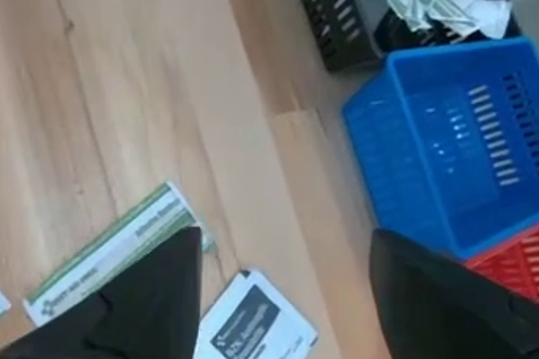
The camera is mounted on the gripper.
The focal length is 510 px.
Prompt: Which vertical rule-of-thirds line is the green-and-white packet at pixel (159, 216) farther from: right or left?
Response: Right.

Prompt: If I draw an arrow from the green-and-white packet at pixel (159, 216) to the gripper, does it point right or left?
Response: Right.

